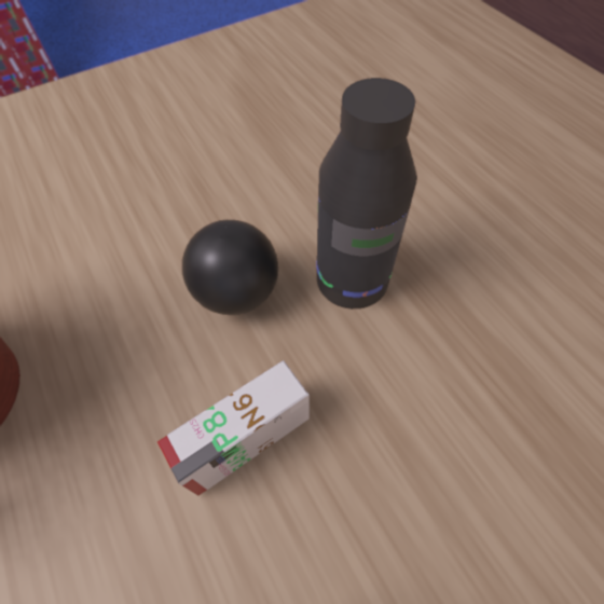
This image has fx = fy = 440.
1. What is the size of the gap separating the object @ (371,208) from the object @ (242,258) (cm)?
2.4
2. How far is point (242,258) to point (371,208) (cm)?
7.5
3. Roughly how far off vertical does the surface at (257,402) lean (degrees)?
90
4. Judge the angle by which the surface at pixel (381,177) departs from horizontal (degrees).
67
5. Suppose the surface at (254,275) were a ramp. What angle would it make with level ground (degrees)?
57
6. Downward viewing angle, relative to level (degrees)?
59
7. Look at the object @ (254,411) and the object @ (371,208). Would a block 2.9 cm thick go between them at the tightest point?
Yes
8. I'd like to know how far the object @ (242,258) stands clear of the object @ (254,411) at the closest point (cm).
4.5
